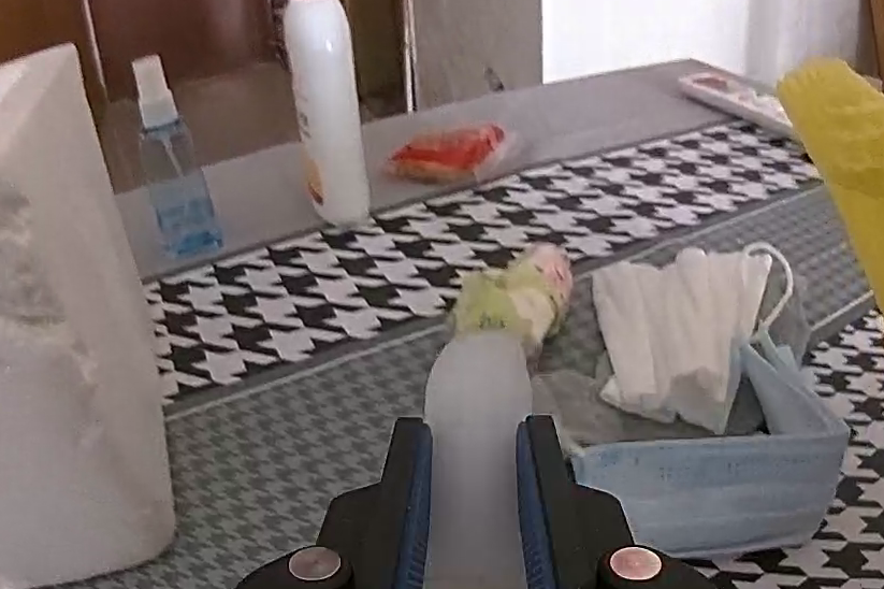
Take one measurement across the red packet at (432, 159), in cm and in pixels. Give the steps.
True size ≈ 8.1 cm
Opposite edges: (389, 168), (502, 145)
Size in pixels = √((502 - 389)² + (168 - 145)²) = 115 px
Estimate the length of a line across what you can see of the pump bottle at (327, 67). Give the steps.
True size ≈ 3.8 cm
Opposite edges: (290, 74), (354, 63)
Size in pixels = √((354 - 290)² + (74 - 63)²) = 65 px
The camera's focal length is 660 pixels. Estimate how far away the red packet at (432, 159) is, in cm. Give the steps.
Depth = focal length × true size / size in pixels = 660 × 8.1 / 115 = 46.5 cm
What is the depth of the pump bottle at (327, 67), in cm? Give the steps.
Depth = focal length × true size / size in pixels = 660 × 3.8 / 65 = 38.6 cm
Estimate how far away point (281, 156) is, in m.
0.51
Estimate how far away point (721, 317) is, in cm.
28.0
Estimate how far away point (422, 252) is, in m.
0.38
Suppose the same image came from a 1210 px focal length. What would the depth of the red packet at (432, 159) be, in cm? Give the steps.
Depth = focal length × true size / size in pixels = 1210 × 8.1 / 115 = 85.2 cm
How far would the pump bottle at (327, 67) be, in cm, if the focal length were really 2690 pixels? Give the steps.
Depth = focal length × true size / size in pixels = 2690 × 3.8 / 65 = 157.3 cm
